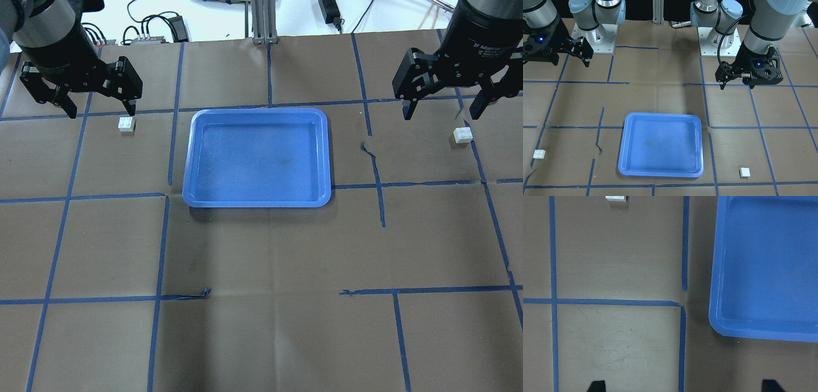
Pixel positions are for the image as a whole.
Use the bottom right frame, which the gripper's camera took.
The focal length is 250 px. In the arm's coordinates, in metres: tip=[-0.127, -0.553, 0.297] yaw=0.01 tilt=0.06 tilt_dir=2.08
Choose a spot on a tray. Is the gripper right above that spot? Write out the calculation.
Tray: pixel (779, 258)
Spot straight below the gripper: (678, 312)
Offset right in the image ~ 0.180 m
Offset up in the image ~ 0.094 m
Image right, in the arm's axes = (cos(yaw), sin(yaw)) = (cos(0.01), sin(0.01)) = (1.000, 0.010)
Image up, in the arm's axes = (-sin(yaw), cos(yaw)) = (-0.010, 1.000)
Move = offset right * image right + offset up * image up = 0.180 * (1.000, 0.010) + 0.094 * (-0.010, 1.000) = (0.179, 0.096) m
Goal = tip + move = (-0.127, -0.553) + (0.179, 0.096) = (0.052, -0.457) m
Distance to move = sqrt(0.179**2 + 0.096**2) = 0.203 m
Lined up (within 0.02 m)? 0.203 >= 0.02, so no
